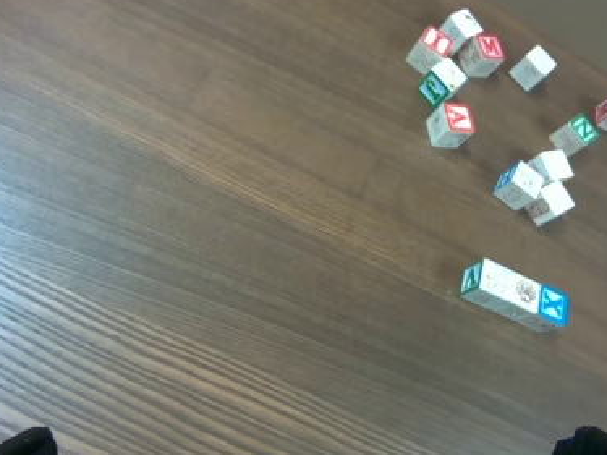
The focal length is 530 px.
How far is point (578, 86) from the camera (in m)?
0.621
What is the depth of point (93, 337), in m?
0.347
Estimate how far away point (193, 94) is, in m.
0.433
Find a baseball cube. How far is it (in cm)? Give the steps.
Position in the image: (450, 122)
Edges: (449, 102), (449, 148)
Span in the image = 148 - 102 = 46 px
Real span ≈ 4.1 cm
Distance from the camera = focal length · real span / span in the image = 530 · 4.1 / 46 = 47.2 cm
